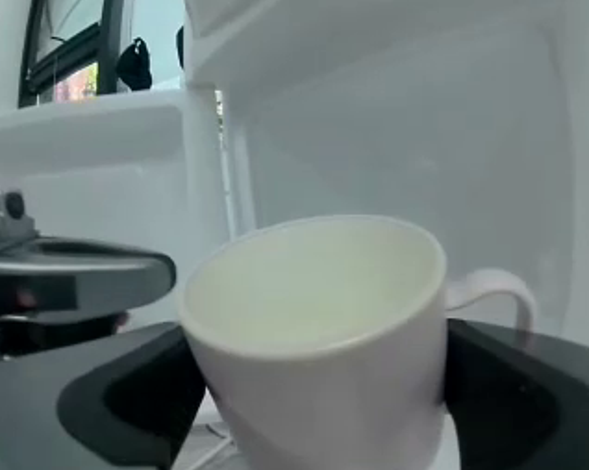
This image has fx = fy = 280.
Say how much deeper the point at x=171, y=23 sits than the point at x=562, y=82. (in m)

Roughly 0.852 m.

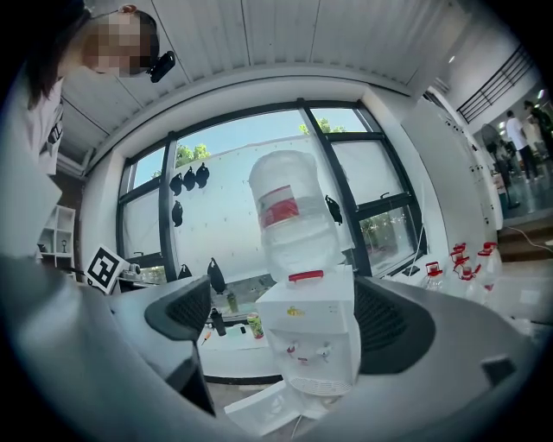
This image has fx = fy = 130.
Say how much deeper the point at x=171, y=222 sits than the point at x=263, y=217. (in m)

Roughly 0.683 m.

